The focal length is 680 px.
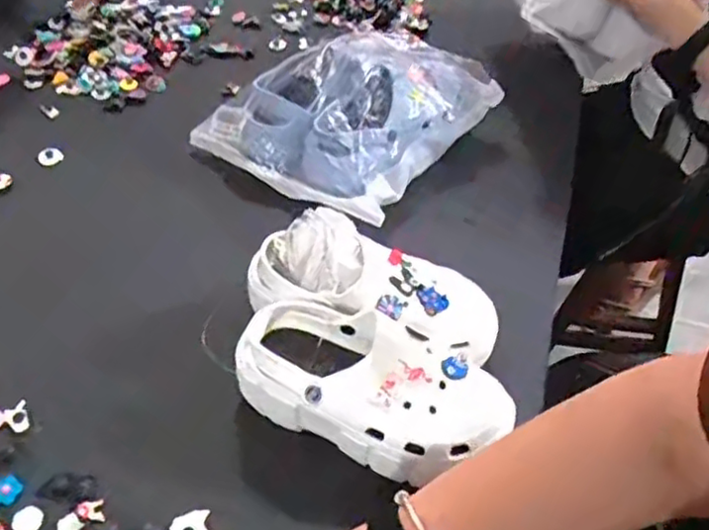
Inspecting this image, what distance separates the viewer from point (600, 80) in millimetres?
997

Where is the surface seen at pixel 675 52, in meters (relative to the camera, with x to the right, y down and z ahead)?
(0.421, -0.278, 0.892)

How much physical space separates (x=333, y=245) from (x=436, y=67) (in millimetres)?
351

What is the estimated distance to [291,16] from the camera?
1.118 meters

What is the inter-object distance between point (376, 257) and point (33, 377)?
36.4cm

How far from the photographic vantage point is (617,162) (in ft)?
3.957

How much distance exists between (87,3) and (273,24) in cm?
29.2

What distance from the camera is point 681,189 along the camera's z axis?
1172mm

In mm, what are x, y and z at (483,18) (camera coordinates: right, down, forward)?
(203, -388, 1070)

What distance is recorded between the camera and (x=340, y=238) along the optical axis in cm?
67.2

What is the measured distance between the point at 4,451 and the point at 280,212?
39.3 centimetres

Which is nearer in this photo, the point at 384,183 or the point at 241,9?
the point at 384,183

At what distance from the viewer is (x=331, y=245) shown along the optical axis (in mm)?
661

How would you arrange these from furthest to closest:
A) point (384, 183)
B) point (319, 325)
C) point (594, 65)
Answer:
point (594, 65) > point (384, 183) > point (319, 325)

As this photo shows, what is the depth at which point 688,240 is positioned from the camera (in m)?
1.267

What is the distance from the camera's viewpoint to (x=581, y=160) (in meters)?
1.241

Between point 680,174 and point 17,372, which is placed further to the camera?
point 680,174

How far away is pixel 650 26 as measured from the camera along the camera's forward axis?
88.6 centimetres

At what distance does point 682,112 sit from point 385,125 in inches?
19.66

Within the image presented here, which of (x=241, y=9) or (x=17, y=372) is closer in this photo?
(x=17, y=372)

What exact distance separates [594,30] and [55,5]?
812mm

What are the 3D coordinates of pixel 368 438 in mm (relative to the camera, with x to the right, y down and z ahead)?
(13, 153, 598)

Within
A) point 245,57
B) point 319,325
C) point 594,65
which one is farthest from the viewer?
point 245,57
